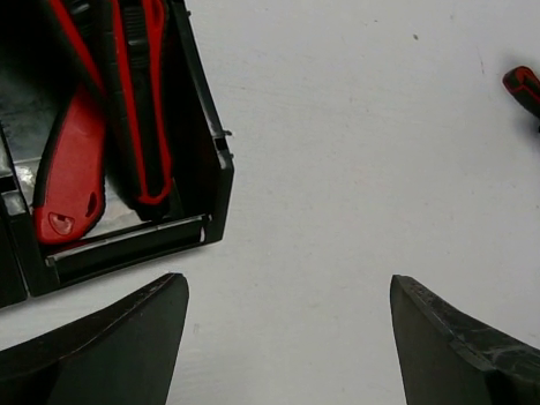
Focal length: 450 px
[INFO] fingertip advance needed to reach the red-and-black folding cutter at pixel (x=105, y=6): 0.151 m
[INFO] fingertip approach offset of the black three-compartment tray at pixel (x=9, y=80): 0.168 m
[INFO] fingertip-to-red-and-black folding cutter at pixel (x=105, y=6) lateral offset: left by 0.096 m
[INFO] lateral correction for the black three-compartment tray: left by 0.178 m
